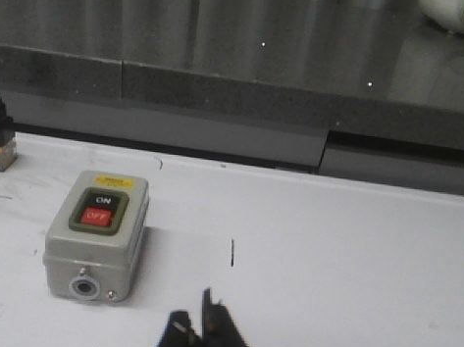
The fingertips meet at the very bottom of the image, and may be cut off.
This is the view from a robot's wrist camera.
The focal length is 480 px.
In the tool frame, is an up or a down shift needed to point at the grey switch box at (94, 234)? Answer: Move the gripper down.
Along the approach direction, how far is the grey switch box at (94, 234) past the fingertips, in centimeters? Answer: Something like 19.0 centimeters.
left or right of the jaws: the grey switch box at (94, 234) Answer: Left, no doubt.
